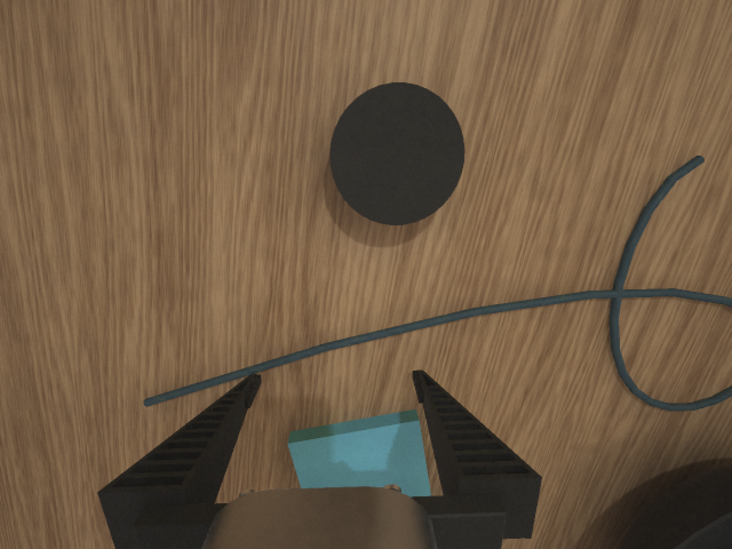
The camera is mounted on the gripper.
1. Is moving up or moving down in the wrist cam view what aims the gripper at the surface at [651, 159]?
up
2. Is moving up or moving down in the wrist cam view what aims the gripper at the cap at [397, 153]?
up
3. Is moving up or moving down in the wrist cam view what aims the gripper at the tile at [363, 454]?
down
